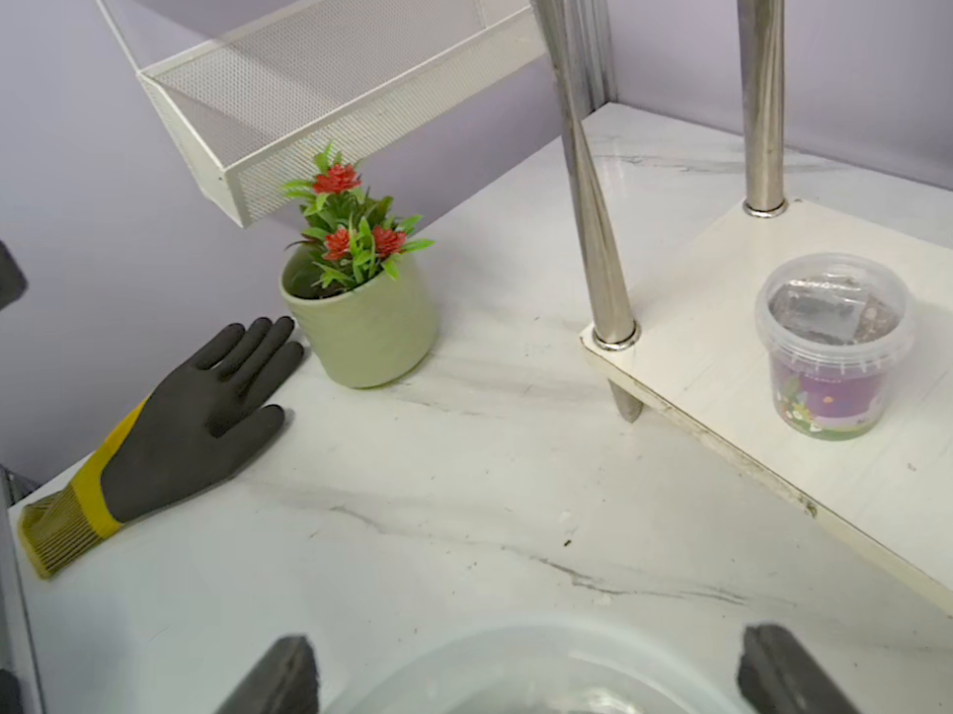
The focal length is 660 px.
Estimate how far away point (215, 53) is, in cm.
54.0
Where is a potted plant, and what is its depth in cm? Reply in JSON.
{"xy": [361, 308], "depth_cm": 47.9}
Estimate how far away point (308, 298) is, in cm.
50.4
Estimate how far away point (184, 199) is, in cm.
58.0
